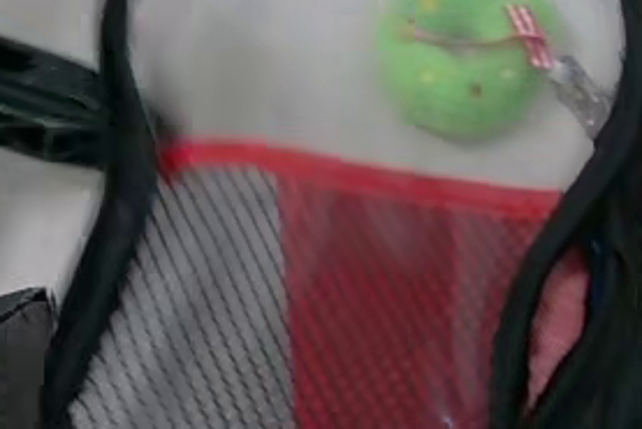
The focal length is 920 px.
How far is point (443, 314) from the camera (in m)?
0.257
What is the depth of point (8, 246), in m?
0.290
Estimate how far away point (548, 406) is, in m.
0.235
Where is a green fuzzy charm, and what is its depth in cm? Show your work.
Pixel: (460, 75)
Edge pixels: (383, 16), (532, 66)
Apparent size = √((532 - 383)² + (66 - 16)²) = 157 px
Actual size ≈ 5.7 cm
Depth = focal length · actual size / apparent size = 920 · 5.7 / 157 = 33.4 cm
